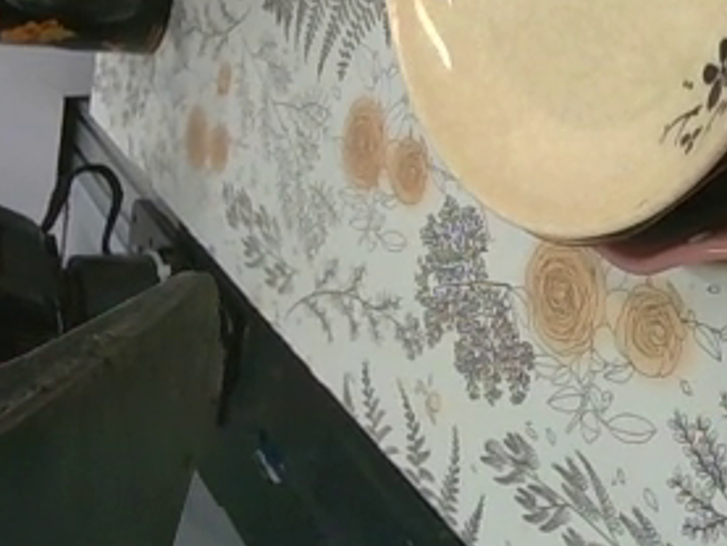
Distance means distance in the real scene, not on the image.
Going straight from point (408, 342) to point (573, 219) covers 18.6 centimetres.
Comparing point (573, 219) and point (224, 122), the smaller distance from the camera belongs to point (573, 219).
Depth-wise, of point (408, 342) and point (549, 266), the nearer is point (549, 266).
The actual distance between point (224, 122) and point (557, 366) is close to 31.6 centimetres.
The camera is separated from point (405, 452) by 42.1 centimetres.
